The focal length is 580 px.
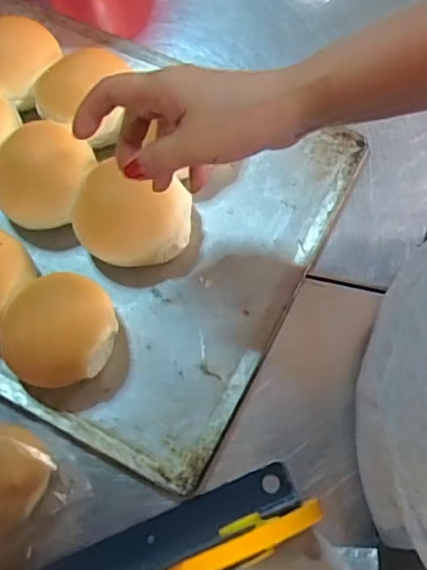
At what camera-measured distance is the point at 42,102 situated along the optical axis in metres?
0.504

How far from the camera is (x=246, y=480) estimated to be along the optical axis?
424 millimetres

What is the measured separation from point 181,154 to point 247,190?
15.6 cm

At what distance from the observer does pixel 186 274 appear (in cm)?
47.5

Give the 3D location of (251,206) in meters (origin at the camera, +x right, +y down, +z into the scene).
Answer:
(0.033, -0.067, 0.487)

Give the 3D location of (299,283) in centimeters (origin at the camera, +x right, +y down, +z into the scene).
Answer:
(7.0, -0.1, 46.2)

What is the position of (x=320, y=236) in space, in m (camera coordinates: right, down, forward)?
(0.088, -0.040, 0.473)

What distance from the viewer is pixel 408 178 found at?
48.1 cm

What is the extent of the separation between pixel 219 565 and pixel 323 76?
0.254m

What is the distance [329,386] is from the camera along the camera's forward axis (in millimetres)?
440

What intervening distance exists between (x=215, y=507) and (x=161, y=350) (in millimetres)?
123

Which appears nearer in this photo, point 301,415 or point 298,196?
point 301,415

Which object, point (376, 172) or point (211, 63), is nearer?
point (376, 172)

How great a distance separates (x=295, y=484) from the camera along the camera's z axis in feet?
1.374

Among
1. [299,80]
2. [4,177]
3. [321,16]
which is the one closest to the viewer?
[299,80]

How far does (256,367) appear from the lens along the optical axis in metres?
0.445

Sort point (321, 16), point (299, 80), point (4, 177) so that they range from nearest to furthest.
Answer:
point (299, 80) → point (4, 177) → point (321, 16)

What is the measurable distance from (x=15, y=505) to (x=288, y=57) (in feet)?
1.437

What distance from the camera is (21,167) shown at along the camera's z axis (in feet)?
1.505

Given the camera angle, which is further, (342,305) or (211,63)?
(211,63)

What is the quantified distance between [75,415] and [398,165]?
33.3cm

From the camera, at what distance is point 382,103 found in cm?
32.4

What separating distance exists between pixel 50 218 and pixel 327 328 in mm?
241
